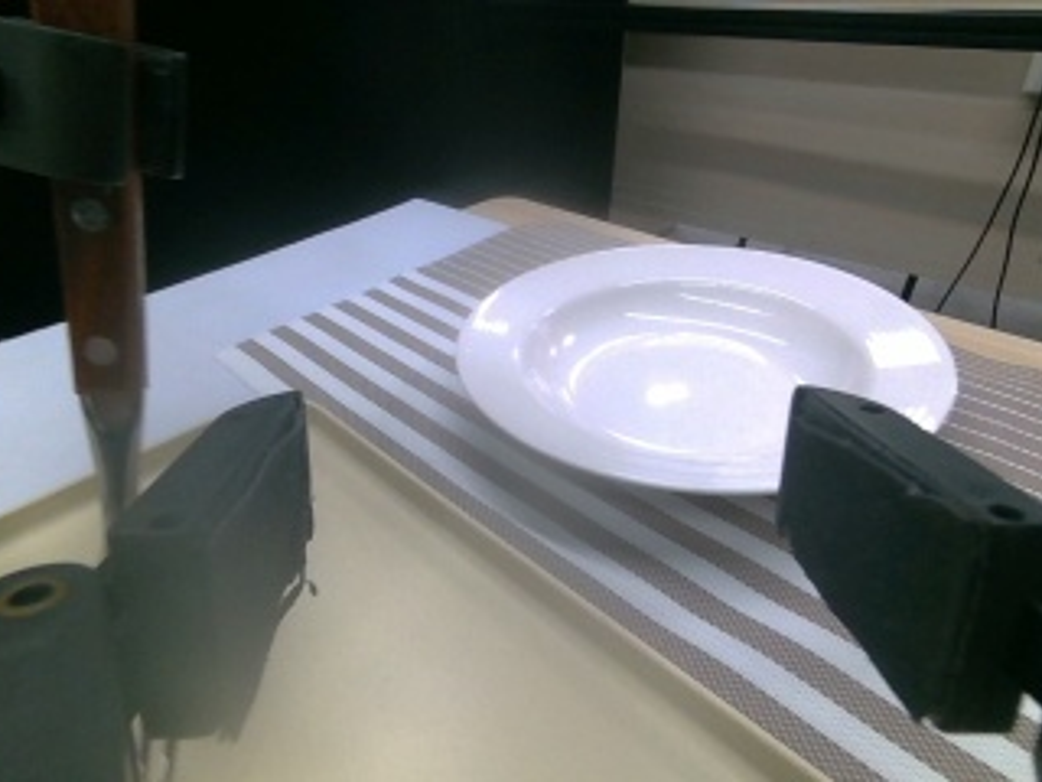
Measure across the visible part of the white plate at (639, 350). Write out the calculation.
Physical size: about 20.2 cm
Edges: (457, 352), (954, 386)
Apparent size = sqrt((954 - 457)^2 + (386 - 352)^2) = 498 px
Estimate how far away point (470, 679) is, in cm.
21.8
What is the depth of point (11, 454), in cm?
34.1
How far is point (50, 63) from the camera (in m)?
0.110
